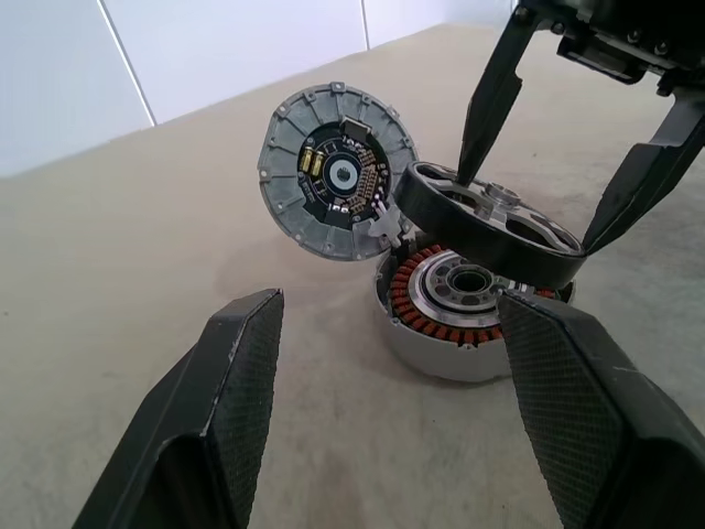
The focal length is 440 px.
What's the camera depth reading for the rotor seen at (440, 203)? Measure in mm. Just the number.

153

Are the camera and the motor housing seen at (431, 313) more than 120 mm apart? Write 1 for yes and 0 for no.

1

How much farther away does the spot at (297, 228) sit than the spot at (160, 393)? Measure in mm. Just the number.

130

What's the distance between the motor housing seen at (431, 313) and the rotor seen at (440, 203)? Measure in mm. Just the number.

49

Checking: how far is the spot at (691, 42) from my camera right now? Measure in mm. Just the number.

145

